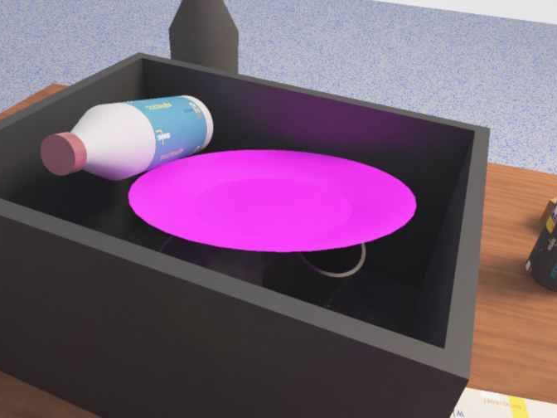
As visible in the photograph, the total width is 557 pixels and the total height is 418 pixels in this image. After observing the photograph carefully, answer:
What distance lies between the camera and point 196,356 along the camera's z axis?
1.034 feet

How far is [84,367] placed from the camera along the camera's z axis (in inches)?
15.34

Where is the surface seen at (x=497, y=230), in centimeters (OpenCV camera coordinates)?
(32.0, 3.1, 69.3)

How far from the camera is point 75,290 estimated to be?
0.327m

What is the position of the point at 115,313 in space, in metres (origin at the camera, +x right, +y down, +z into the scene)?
(-0.111, 0.071, 0.324)

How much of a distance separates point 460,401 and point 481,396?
2.4 cm

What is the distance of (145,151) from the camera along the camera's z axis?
399 mm

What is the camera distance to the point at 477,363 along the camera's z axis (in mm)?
505

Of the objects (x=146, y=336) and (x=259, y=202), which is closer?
(x=146, y=336)

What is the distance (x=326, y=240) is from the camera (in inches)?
13.12

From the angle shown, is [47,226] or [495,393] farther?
[495,393]

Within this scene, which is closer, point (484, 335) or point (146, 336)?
point (146, 336)

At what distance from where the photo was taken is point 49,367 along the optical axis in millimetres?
416

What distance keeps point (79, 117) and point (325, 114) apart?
0.251 m

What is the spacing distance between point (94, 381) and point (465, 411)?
33.6cm

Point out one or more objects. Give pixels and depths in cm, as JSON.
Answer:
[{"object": "plate", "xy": [272, 201], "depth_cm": 42.6}, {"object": "bottle", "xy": [129, 138], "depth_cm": 38.4}]

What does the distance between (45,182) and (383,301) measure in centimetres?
38.9

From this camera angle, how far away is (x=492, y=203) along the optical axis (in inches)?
29.42
